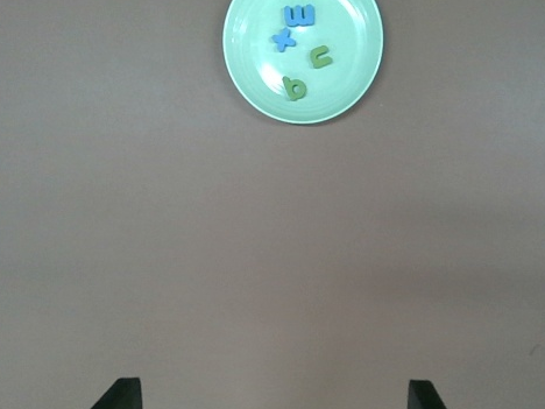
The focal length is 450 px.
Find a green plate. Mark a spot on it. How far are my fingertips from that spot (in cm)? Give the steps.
Where the fingertips would meet: pixel (274, 405), depth ≈ 16.4 cm
Green plate: pixel (303, 83), depth ≈ 58.9 cm
Ahead = object depth - fingertip depth = 58.9 - 16.4 = 42.5 cm
Right of the fingertips ≈ 1.1 cm
Down from the fingertips ≈ -26.0 cm
Distance = √(ahead² + right² + down²) = √(42.5² + 1.1² + (-26.0)²) = 49.8 cm
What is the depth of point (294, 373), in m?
0.672
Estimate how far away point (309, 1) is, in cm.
57.1
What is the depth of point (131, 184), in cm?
62.6
